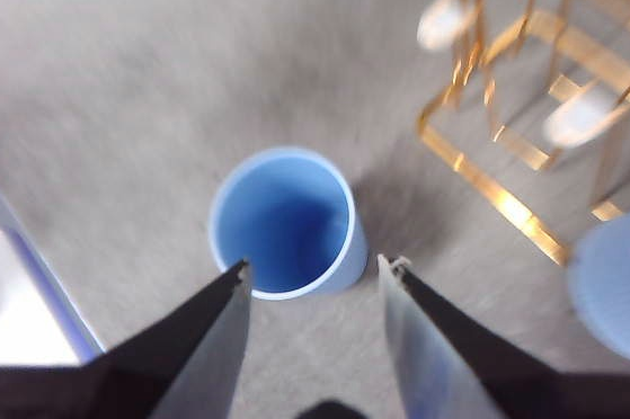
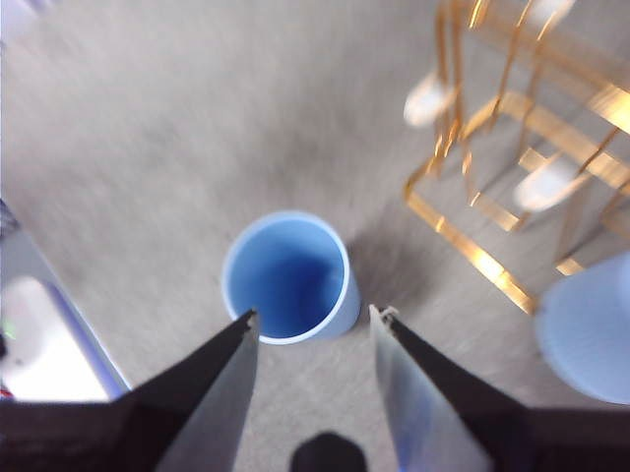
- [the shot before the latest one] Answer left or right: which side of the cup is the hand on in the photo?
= left
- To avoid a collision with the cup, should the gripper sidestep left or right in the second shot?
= left
